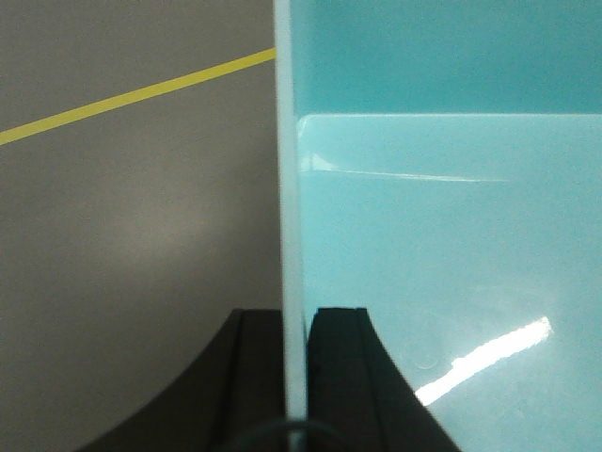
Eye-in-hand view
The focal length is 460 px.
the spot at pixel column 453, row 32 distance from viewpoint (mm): 202
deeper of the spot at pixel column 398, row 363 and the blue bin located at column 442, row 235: blue bin located at column 442, row 235
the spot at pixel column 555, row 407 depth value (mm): 189
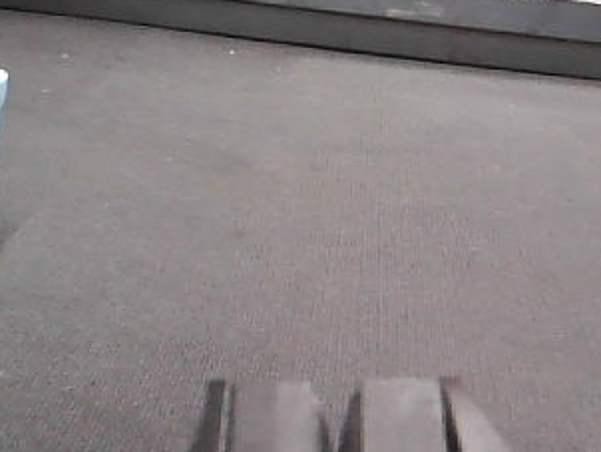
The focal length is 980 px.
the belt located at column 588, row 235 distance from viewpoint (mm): 637
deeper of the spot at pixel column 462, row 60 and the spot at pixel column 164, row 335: spot at pixel column 462, row 60
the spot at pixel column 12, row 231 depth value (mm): 557
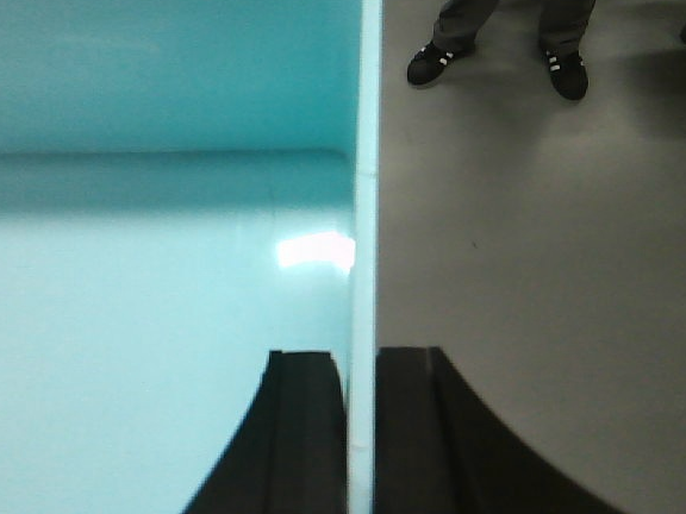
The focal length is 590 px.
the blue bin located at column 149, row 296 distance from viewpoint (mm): 223
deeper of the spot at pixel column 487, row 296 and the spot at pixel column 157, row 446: spot at pixel column 487, row 296
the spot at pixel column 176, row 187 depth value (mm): 247
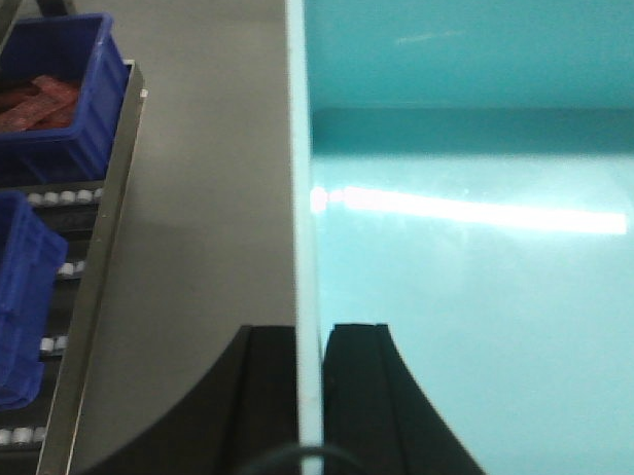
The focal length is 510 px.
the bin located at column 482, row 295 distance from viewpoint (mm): 202
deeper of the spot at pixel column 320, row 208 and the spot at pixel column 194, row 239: spot at pixel column 194, row 239
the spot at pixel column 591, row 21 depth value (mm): 214
